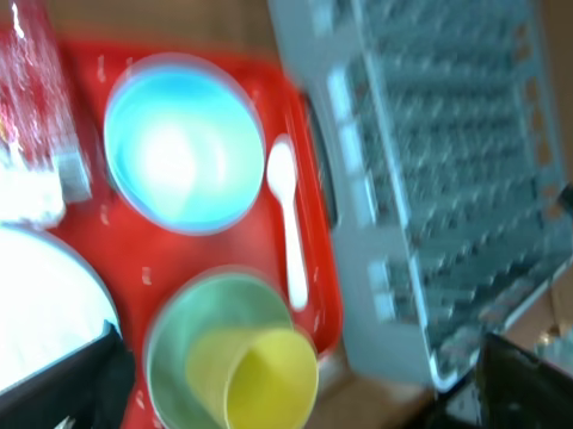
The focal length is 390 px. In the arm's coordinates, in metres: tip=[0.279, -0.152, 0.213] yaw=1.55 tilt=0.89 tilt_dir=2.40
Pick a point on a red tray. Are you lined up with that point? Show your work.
Red tray: pixel (146, 260)
Going straight down, the gripper lands at: (105, 305)
Offset right in the image ≈ 0.030 m
Offset up in the image ≈ 0.031 m
Image right, in the arm's axes = (cos(yaw), sin(yaw)) = (cos(1.55), sin(1.55)) = (0.021, 1.000)
Image up, in the arm's axes = (-sin(yaw), cos(yaw)) = (-1.000, 0.021)
Move = offset right × image right + offset up × image up = 0.030 × (0.021, 1.000) + 0.031 × (-1.000, 0.021) = (-0.030, 0.031) m
New position = tip + move = (0.279, -0.152) + (-0.030, 0.031) = (0.249, -0.121) m
Distance to move = √((-0.030)² + 0.031²) = 0.043 m
Lined up (within 0.02 m)? 0.043 ≥ 0.02, so no
